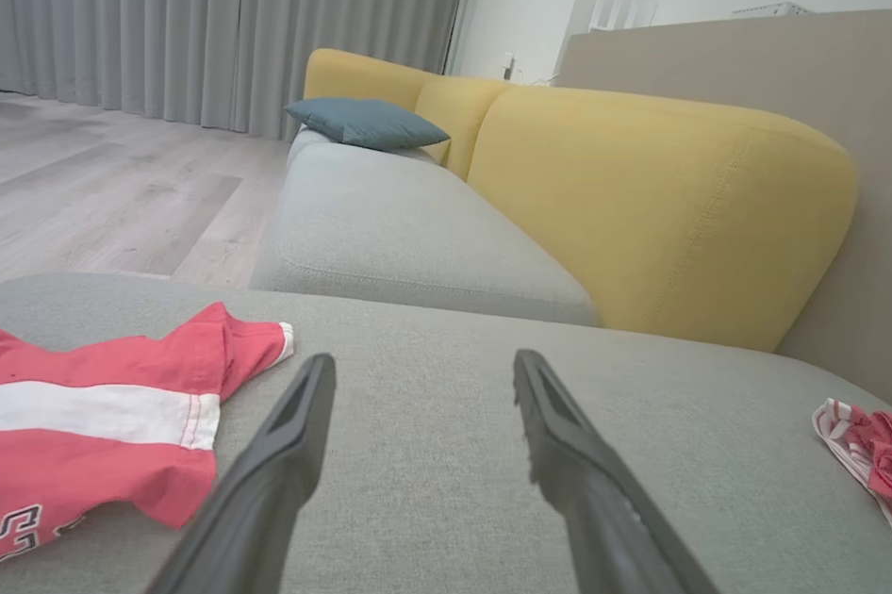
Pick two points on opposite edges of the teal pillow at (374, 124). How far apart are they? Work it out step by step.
Physical size: about 64.8 cm
Opposite edges: (285, 107), (448, 138)
Size in pixels = sqrt((448 - 285)^2 + (138 - 107)^2) = 166 px
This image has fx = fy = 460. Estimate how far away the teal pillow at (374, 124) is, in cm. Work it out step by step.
Depth = focal length * physical size / size in pixels = 460 * 64.8 / 166 = 179.6 cm
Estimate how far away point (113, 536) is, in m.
0.209
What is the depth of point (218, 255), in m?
1.421
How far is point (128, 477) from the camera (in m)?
0.203
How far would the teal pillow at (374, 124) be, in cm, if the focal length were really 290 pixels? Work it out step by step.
Depth = focal length * physical size / size in pixels = 290 * 64.8 / 166 = 113.2 cm
